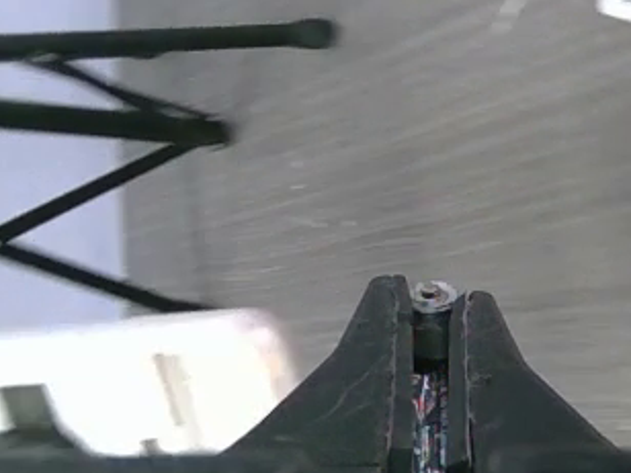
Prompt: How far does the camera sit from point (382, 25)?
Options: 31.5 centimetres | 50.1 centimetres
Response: 50.1 centimetres

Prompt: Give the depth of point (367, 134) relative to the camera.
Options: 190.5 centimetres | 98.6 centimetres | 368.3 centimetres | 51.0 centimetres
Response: 51.0 centimetres

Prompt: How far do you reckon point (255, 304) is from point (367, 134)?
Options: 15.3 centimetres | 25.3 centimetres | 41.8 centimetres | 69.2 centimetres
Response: 15.3 centimetres

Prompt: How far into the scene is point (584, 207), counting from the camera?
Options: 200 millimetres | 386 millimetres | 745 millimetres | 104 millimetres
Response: 386 millimetres

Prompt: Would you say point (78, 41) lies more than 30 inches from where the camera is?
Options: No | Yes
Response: No

